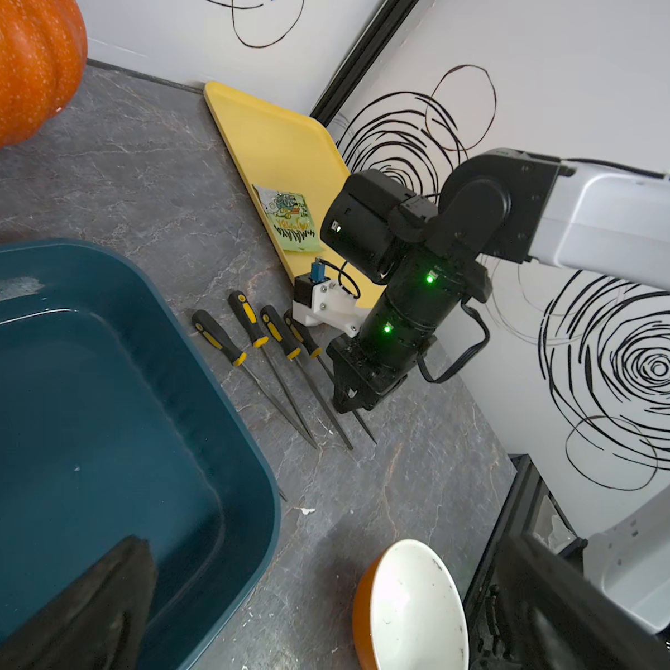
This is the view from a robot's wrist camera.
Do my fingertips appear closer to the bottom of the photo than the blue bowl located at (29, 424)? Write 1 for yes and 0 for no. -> 1.
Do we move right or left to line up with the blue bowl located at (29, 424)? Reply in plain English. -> That's left.
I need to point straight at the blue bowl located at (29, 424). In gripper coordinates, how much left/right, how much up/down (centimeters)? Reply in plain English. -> To center the blue bowl located at (29, 424) on the tool axis, the gripper moves 19.3 centimetres left and 6.9 centimetres down.
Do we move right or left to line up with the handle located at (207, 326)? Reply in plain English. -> That's left.
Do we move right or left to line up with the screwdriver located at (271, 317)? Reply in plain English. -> That's left.
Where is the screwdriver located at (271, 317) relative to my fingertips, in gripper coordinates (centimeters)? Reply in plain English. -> Go 5.9 centimetres left, 7.7 centimetres down and 31.4 centimetres forward.
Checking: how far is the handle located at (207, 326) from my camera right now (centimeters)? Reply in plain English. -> I'd estimate 35.2 centimetres.
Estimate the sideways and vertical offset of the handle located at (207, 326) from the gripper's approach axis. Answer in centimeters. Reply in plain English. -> In the gripper's frame, pointing the fingers straight at the handle located at (207, 326) calls for a shift of 11.0 centimetres left and 6.1 centimetres down.
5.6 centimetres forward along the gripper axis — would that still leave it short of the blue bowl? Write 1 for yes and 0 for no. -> 1
